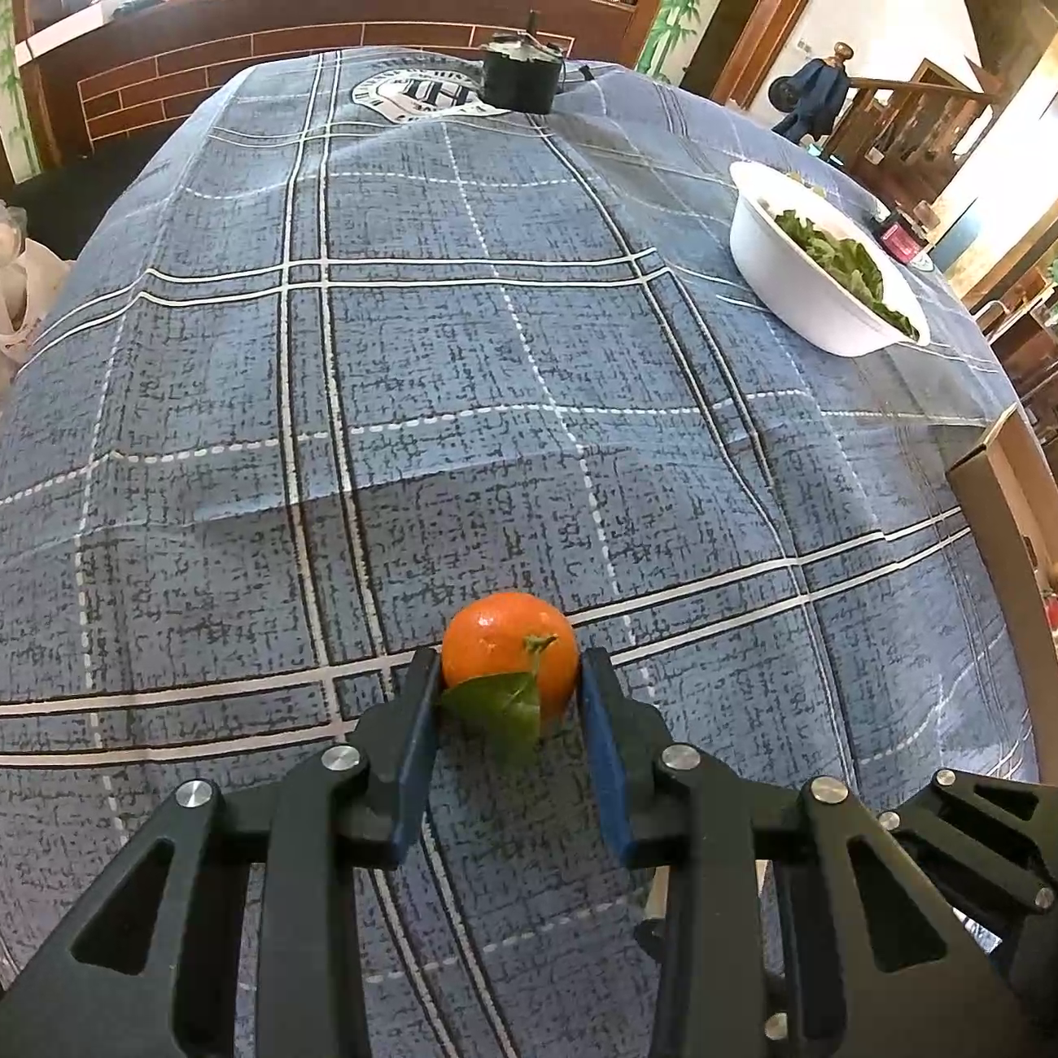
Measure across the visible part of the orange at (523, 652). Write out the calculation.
Real size ≈ 3.2 cm
Endpoints: (448, 626), (577, 672)
Size in pixels = √((577 - 448)² + (672 - 626)²) = 137 px
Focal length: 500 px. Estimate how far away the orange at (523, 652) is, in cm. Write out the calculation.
Depth = focal length · real size / size in pixels = 500 · 3.2 / 137 = 11.7 cm
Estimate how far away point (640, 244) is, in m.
0.22
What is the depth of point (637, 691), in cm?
13.6
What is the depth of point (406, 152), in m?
0.21
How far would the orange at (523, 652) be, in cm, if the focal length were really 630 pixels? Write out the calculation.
Depth = focal length · real size / size in pixels = 630 · 3.2 / 137 = 14.7 cm
